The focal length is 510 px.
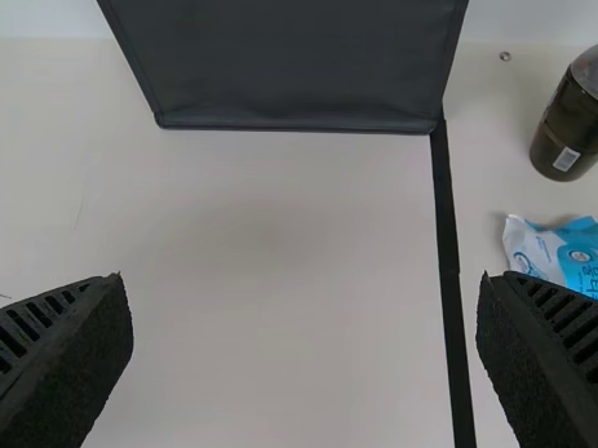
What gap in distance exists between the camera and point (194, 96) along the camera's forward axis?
518mm

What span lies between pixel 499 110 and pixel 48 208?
0.476m

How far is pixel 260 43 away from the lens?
1.486 feet

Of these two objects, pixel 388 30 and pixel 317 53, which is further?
pixel 317 53

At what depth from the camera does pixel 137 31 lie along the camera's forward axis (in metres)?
0.452

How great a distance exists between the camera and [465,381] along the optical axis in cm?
41.1

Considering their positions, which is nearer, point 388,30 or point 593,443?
point 593,443

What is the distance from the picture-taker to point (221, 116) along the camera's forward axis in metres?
0.537

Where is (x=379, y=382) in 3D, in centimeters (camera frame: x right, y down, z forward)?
(6.7, 13.4, 41.6)

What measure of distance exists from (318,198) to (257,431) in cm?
22.4

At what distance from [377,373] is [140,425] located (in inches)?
7.85

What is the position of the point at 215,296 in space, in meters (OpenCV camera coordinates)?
(-0.075, 0.066, 0.462)

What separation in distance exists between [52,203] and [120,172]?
2.80 inches

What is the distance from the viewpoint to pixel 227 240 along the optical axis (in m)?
0.488

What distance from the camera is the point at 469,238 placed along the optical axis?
474 millimetres

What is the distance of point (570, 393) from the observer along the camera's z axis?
0.071 meters

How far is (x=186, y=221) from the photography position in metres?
0.500

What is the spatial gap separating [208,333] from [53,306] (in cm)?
35.5

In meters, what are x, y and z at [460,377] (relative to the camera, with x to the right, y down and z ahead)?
(0.137, 0.130, 0.413)

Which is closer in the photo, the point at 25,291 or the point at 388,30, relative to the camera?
the point at 388,30

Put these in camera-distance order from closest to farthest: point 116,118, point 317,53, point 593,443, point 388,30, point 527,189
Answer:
1. point 593,443
2. point 388,30
3. point 317,53
4. point 527,189
5. point 116,118

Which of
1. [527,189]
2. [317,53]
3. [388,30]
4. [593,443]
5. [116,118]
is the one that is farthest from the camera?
[116,118]

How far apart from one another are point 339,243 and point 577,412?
0.412 metres
